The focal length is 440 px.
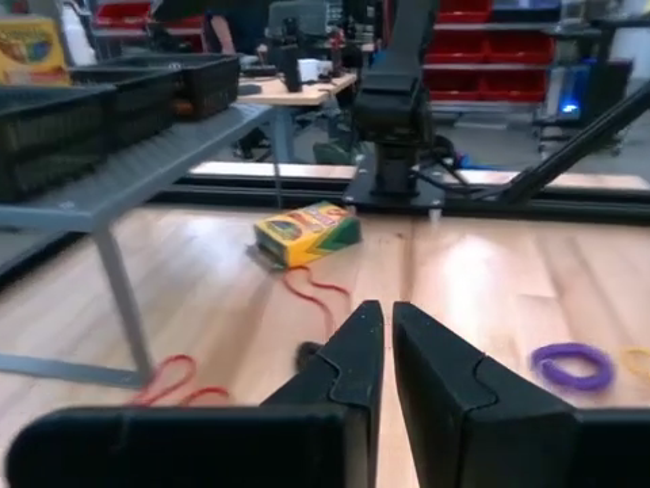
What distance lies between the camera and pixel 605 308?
0.37 m

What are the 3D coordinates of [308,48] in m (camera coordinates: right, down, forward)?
(-0.079, -0.940, 2.116)

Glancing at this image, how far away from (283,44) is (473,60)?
2094 millimetres

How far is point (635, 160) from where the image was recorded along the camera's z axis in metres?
2.87

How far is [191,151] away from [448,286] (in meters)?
0.26

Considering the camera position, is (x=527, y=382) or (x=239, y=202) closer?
(x=527, y=382)

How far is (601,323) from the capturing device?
0.35 metres

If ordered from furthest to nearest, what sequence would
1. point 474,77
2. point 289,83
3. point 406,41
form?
point 474,77
point 289,83
point 406,41

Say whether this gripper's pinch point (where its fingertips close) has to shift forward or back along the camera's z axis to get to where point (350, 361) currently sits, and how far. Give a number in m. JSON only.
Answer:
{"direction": "back", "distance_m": 0.036}

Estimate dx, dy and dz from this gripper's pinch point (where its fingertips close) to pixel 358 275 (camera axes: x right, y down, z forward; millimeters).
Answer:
(17, 12, 328)

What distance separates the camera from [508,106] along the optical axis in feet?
11.55

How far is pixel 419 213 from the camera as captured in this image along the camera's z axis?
0.55m

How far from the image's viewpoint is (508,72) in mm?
3491

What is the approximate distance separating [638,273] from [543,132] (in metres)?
3.44

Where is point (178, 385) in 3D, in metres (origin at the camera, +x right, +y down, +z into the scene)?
(-0.105, 0.102, 0.319)

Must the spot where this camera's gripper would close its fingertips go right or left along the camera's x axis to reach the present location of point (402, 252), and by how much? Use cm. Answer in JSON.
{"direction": "right", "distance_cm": 6.8}

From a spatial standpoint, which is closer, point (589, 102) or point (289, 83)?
point (289, 83)

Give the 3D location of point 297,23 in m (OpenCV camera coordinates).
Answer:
(-0.137, -1.103, 2.206)

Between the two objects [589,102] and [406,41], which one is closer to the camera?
[406,41]

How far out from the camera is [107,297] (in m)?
0.43

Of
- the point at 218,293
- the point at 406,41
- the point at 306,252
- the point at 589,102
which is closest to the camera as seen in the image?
the point at 218,293

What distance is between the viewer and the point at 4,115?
0.809 ft

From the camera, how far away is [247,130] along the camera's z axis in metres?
0.46

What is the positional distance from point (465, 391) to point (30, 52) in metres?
0.47

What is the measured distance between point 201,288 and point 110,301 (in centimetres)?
8.3

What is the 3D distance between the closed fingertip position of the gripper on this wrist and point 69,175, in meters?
0.28

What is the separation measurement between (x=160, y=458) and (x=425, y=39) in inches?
22.12
